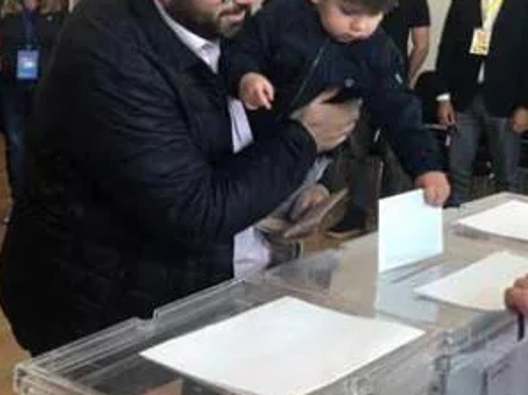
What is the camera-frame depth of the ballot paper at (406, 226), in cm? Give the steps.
Edge pixels: (411, 190), (411, 264)
True size across the line of sight ≈ 10.7 cm
Size in pixels = 264 − 190 = 74 px
Focal length ≈ 1070 px
Distance = focal length × true size / size in pixels = 1070 × 10.7 / 74 = 154.7 cm
